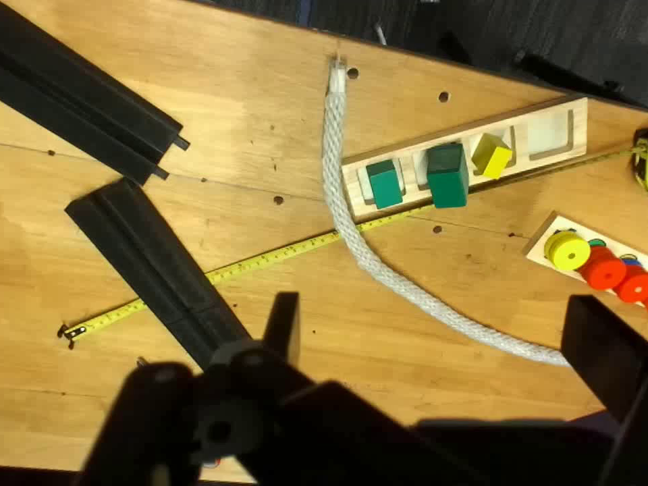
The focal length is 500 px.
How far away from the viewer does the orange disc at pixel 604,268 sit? 50.4 centimetres
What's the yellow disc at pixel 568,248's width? 4.2 centimetres
